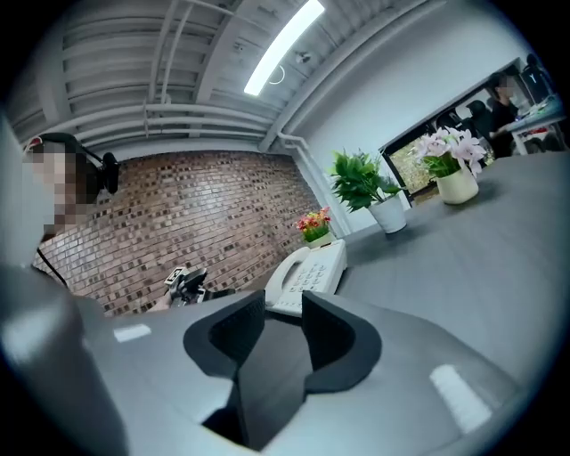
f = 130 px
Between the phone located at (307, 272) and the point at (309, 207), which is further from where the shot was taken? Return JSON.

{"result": "point at (309, 207)"}

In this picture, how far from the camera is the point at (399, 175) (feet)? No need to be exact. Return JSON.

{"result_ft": 6}

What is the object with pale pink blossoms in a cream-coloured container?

A potted flowering plant

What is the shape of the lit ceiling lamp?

Long and narrow, like a bar

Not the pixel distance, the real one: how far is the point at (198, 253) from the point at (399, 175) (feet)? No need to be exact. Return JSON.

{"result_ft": 10}

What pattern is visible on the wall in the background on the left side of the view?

The wall has a brick pattern in varied brown tones.

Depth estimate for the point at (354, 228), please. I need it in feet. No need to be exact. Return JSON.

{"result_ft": 7}

